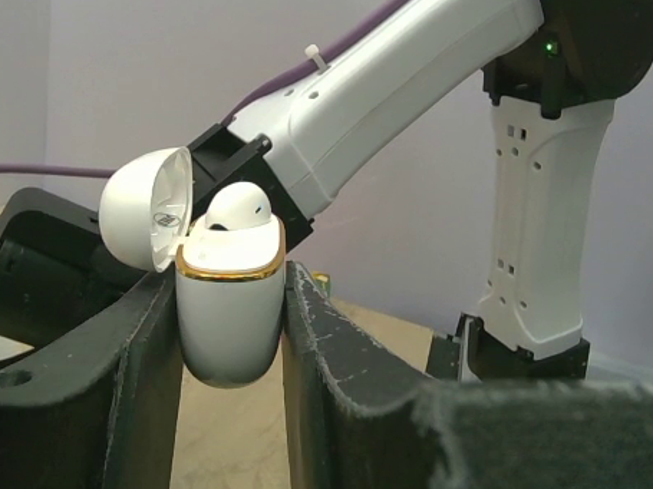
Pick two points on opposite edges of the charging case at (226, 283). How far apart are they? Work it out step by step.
Physical size ≈ 4.9 cm
Edges: (141, 156), (274, 355)
Size in pixels = √((274 − 141)² + (355 − 156)²) = 239 px
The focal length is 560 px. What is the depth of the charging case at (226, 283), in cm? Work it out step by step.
Depth = focal length × physical size ÷ size in pixels = 560 × 4.9 ÷ 239 = 11.5 cm
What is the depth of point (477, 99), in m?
0.702
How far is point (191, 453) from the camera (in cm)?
46.8
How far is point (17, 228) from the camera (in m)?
0.249
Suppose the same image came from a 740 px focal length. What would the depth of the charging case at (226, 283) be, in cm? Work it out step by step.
Depth = focal length × physical size ÷ size in pixels = 740 × 4.9 ÷ 239 = 15.2 cm
